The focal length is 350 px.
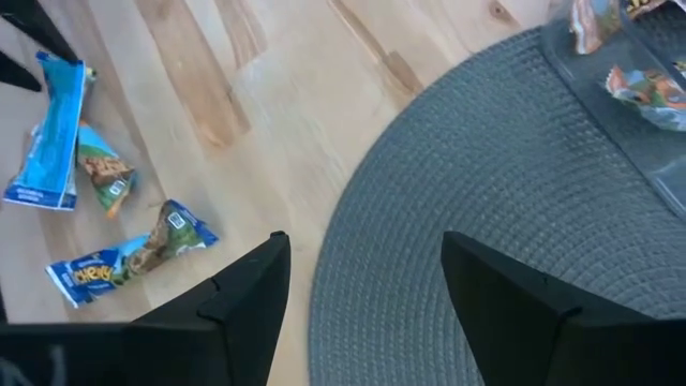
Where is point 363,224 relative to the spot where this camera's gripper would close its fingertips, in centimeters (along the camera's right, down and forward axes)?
(0.4, 0.2, 10.5)

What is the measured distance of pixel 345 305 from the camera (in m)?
0.210

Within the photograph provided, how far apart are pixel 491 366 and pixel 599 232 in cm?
13.8

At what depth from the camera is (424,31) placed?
22.2 cm

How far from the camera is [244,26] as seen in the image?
0.878 feet

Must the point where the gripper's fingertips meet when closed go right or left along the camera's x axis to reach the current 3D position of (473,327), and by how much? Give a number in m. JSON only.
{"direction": "right", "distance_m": 0.023}

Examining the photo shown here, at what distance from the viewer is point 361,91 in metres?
0.229

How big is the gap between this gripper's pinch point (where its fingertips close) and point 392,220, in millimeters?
102

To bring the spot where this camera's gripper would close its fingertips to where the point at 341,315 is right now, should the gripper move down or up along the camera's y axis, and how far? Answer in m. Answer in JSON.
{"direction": "down", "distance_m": 0.056}

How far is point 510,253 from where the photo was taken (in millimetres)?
187

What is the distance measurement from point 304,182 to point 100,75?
0.229m

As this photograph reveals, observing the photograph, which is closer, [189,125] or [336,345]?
[336,345]

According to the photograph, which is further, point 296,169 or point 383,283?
point 296,169

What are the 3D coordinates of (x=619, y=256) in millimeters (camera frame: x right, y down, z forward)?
(138, 32, 172)

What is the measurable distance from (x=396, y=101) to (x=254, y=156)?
10.4 centimetres

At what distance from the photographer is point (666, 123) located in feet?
0.517

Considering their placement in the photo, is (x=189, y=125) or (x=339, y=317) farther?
(x=189, y=125)

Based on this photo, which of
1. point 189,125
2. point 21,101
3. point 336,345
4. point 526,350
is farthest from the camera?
point 21,101

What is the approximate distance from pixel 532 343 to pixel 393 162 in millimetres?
157

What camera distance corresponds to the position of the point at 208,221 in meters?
0.250

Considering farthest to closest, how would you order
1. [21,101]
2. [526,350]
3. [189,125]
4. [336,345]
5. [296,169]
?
[21,101]
[189,125]
[296,169]
[336,345]
[526,350]

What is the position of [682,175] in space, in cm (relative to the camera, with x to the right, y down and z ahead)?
(16.5, -0.8, 16.8)

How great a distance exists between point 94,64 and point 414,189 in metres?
0.309

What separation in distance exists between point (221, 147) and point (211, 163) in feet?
0.045

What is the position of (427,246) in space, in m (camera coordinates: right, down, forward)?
(0.050, 0.031, 0.201)

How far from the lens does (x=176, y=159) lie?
0.878ft

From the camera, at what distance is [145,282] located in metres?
0.258
